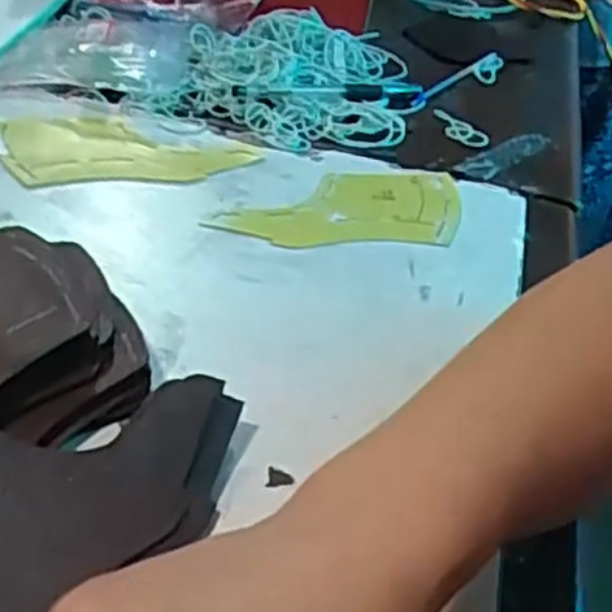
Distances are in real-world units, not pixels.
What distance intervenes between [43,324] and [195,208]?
0.475 ft

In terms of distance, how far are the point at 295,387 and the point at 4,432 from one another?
0.393 ft

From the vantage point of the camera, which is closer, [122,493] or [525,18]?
[122,493]

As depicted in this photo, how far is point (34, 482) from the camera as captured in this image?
0.978 feet

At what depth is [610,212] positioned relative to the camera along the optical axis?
1.469 meters

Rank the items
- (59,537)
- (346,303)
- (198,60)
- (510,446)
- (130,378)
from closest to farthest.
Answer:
(510,446), (59,537), (130,378), (346,303), (198,60)

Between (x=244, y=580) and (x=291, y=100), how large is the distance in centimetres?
41.0

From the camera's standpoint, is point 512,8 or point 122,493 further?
point 512,8

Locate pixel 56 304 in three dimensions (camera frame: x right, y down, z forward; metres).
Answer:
(-0.104, -0.001, 0.354)

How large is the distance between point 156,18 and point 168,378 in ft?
1.198

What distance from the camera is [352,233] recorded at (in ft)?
1.532

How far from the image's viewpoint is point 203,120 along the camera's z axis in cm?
55.0

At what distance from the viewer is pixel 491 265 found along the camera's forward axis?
0.454m

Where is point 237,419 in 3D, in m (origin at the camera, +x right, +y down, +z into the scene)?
(-0.028, 0.045, 0.343)

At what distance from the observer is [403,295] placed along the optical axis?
1.407 ft

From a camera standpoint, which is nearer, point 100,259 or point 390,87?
point 100,259

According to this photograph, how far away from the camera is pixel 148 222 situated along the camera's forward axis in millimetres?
453

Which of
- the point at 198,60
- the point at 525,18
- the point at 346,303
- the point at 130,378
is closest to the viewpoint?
the point at 130,378

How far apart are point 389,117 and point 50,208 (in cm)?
24.2

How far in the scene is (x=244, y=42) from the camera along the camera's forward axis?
605 mm

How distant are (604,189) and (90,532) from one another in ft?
4.193

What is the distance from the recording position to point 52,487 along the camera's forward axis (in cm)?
29.8

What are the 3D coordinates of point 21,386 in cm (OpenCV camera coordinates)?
(-11.0, 3.1, 32.7)
